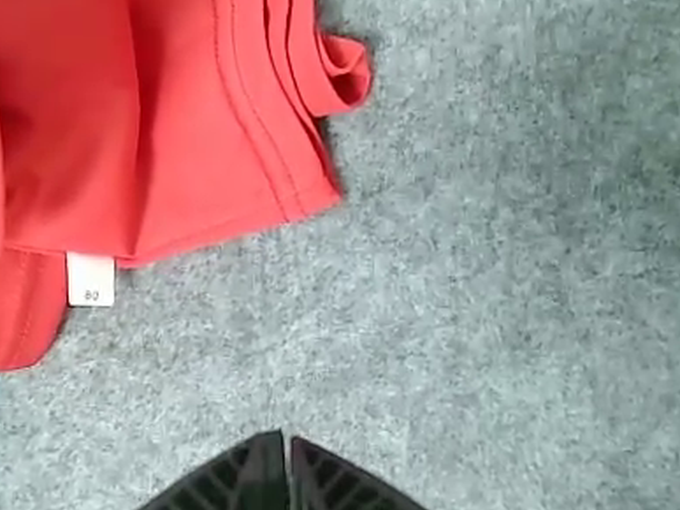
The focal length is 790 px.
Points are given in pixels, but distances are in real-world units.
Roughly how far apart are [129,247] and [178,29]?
67 mm

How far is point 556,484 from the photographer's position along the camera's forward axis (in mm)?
239

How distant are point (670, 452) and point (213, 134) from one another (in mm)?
167

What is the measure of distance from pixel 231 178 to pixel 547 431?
123 millimetres

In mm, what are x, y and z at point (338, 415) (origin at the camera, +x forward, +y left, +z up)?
(247, 1, -51)

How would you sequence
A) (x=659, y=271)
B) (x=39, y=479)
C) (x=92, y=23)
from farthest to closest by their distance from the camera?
1. (x=39, y=479)
2. (x=659, y=271)
3. (x=92, y=23)

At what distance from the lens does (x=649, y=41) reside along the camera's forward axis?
0.785ft

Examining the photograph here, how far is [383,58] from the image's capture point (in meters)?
0.248

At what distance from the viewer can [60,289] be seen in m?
0.247

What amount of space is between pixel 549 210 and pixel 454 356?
0.053 meters

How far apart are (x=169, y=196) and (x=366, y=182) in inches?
2.39

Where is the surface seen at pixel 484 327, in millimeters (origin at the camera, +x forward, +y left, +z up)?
(243, -44, -22)

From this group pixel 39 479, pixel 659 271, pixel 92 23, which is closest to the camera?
pixel 92 23

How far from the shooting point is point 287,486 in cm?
12.0

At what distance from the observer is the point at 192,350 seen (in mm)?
254

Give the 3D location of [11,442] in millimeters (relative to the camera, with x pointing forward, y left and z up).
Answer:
(261, 110, -63)

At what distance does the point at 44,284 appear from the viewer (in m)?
0.243

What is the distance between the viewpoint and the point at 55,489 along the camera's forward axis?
0.852ft

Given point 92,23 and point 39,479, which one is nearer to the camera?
point 92,23

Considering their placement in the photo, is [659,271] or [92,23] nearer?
[92,23]

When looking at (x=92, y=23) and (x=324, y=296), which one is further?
(x=324, y=296)

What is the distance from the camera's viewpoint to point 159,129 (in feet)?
0.797

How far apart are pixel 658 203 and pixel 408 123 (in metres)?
0.078
